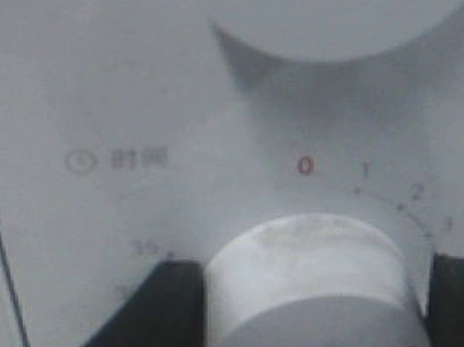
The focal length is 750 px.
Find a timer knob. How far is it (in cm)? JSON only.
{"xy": [308, 306], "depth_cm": 10.9}
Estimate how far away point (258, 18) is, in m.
0.083
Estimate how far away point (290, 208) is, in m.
0.120
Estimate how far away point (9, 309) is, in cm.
12.5
